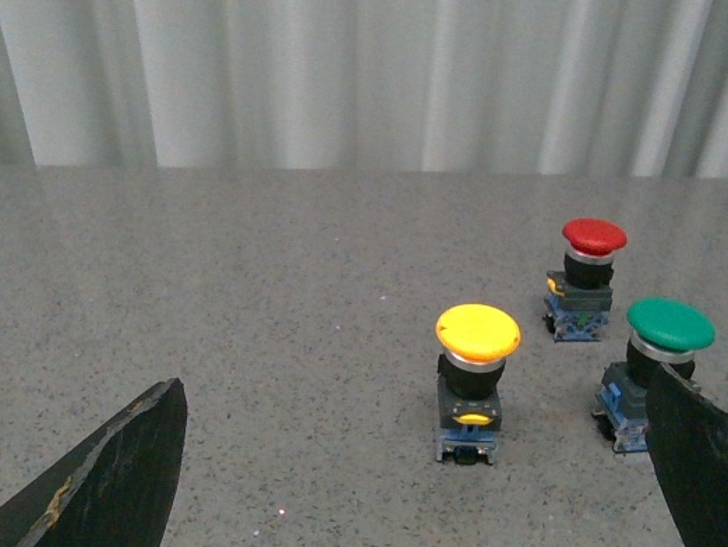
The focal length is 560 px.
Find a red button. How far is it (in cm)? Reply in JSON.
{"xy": [596, 237], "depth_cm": 34.0}
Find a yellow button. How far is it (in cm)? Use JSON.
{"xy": [477, 332], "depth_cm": 25.5}
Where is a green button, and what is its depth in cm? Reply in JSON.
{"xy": [672, 325], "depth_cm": 26.2}
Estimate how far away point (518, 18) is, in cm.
60.4
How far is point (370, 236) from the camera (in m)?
0.52
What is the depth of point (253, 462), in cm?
28.3
